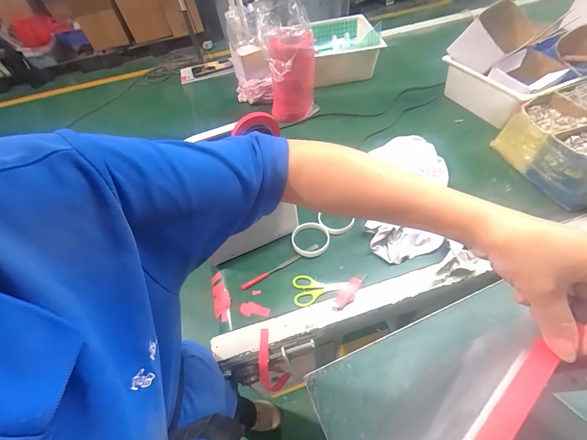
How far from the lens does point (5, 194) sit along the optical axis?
15.2 cm

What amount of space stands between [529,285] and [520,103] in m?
0.729

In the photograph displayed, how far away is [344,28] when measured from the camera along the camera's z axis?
3.624ft

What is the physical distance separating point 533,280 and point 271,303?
0.444 meters

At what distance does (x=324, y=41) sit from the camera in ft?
3.757

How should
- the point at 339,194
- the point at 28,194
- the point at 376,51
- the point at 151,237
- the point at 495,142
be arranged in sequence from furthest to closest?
1. the point at 376,51
2. the point at 495,142
3. the point at 339,194
4. the point at 151,237
5. the point at 28,194

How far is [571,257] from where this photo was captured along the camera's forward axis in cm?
17.7

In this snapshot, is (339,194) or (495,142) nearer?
(339,194)

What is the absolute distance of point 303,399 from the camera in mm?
1085

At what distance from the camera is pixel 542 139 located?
63.9 centimetres

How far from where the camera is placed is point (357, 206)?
0.260 m

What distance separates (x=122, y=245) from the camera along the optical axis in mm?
195

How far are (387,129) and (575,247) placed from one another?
757mm

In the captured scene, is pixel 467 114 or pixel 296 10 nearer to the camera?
pixel 296 10

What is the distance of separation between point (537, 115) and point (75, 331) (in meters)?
0.963

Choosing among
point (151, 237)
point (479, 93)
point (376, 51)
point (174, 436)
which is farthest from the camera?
point (376, 51)

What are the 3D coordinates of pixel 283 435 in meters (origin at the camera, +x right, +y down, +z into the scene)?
(-0.036, 0.780, 1.023)

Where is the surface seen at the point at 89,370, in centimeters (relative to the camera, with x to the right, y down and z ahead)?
(-12.3, 9.1, 17.1)

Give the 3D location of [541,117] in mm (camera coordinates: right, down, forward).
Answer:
(612, -254, 699)

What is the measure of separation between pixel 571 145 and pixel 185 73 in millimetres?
1259

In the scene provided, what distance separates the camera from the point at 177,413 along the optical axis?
0.362 metres

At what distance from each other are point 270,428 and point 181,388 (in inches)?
33.23

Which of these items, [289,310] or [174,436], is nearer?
[174,436]
